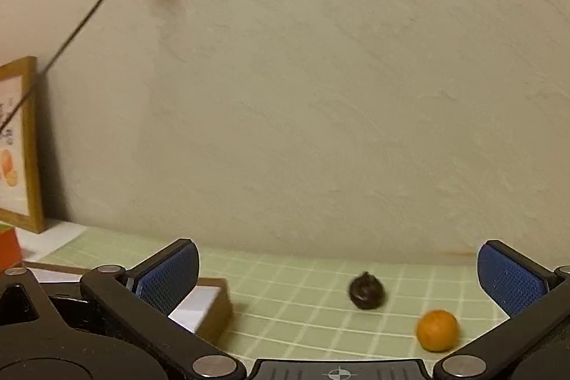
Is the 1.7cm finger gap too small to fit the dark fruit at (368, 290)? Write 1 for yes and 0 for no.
1
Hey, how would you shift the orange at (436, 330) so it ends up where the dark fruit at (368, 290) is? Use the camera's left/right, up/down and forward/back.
Left by 5.5cm, then up by 0.7cm, then forward by 9.2cm
